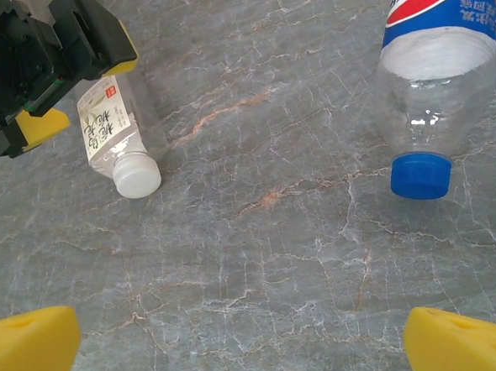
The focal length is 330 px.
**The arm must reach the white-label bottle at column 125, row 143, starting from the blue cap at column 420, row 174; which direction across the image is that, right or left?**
Left

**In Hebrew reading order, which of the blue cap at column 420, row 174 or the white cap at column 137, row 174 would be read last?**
The white cap

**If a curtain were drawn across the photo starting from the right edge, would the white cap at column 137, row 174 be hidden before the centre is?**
No

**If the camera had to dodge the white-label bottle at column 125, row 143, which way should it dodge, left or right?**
Right

